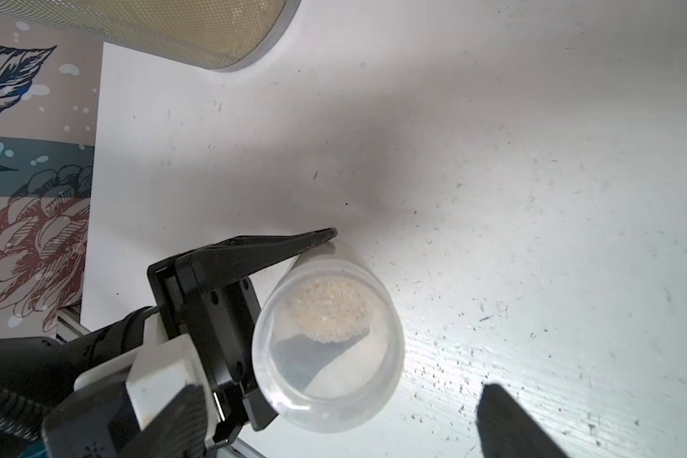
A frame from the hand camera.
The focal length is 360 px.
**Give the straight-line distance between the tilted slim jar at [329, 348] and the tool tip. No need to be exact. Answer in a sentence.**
The gap between the jaw tips and the tilted slim jar at [329, 348] is about 2 in.

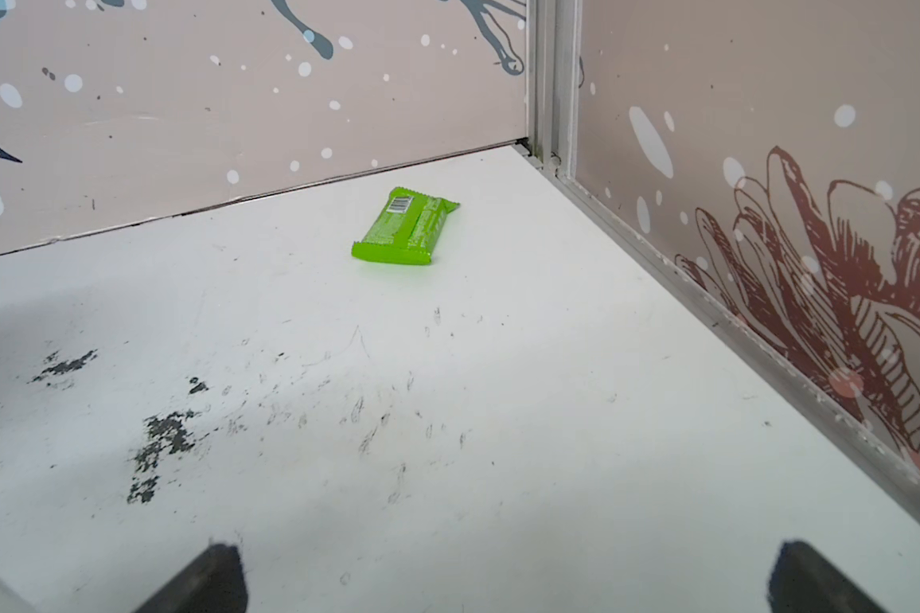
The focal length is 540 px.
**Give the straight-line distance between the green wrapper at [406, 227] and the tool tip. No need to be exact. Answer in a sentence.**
The gap between the jaw tips and the green wrapper at [406, 227] is about 11 in.

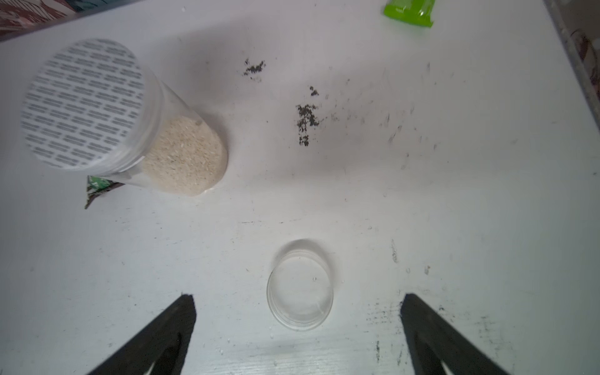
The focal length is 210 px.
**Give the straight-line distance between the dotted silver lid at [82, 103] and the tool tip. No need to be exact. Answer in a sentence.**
The gap between the jaw tips and the dotted silver lid at [82, 103] is about 7 in.

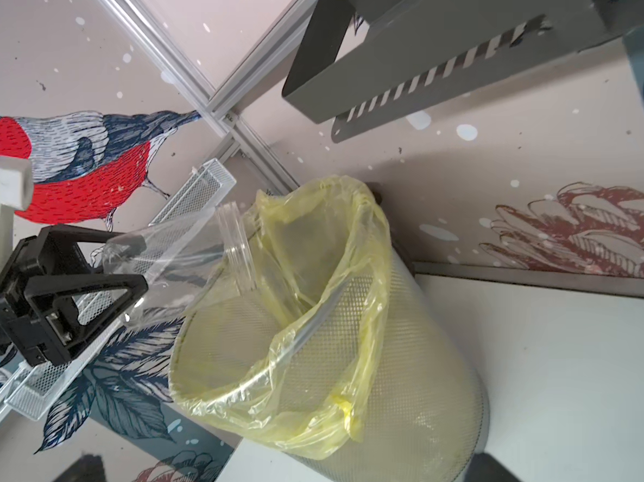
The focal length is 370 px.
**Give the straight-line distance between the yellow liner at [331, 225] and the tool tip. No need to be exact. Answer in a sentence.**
The gap between the jaw tips and the yellow liner at [331, 225] is about 14 in.

